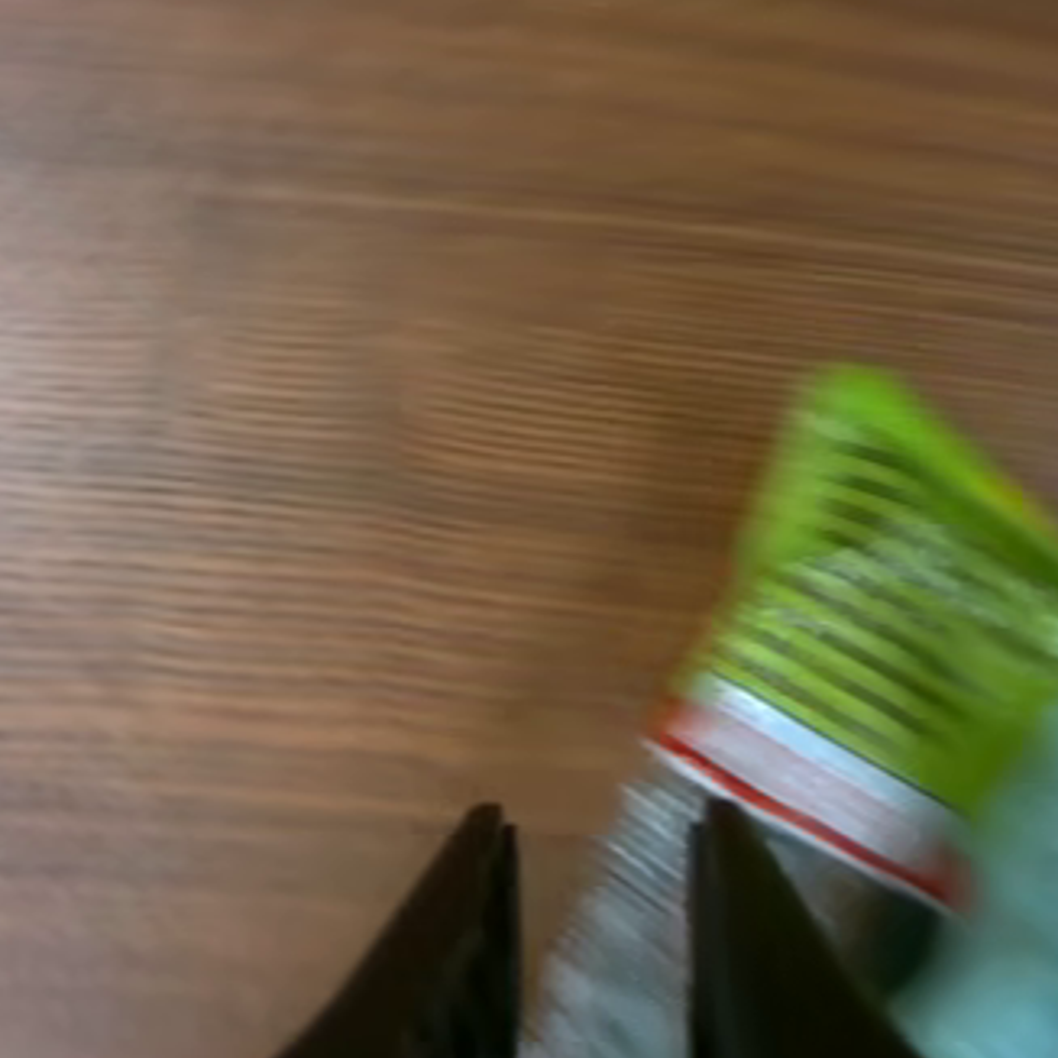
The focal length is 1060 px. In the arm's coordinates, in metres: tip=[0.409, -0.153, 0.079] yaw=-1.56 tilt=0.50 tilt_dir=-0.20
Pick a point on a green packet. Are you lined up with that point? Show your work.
Green packet: pixel (920, 616)
Spot straight below the gripper: (547, 694)
Error right in the picture ~ 0.067 m
Error up in the picture ~ 0.013 m
Picture right, in the arm's axes = (cos(yaw), sin(yaw)) = (cos(-1.56), sin(-1.56)) = (0.011, -1.000)
Picture up, in the arm's axes = (-sin(yaw), cos(yaw)) = (1.000, 0.011)
Move = error right * picture right + error up * picture up = 0.067 * (0.011, -1.000) + 0.013 * (1.000, 0.011) = (0.014, -0.067) m
New position = tip + move = (0.409, -0.153) + (0.014, -0.067) = (0.423, -0.220) m
Distance to move = sqrt(0.014**2 + (-0.067)**2) = 0.068 m
Lined up (within 0.02 m)? 0.068 >= 0.02, so no
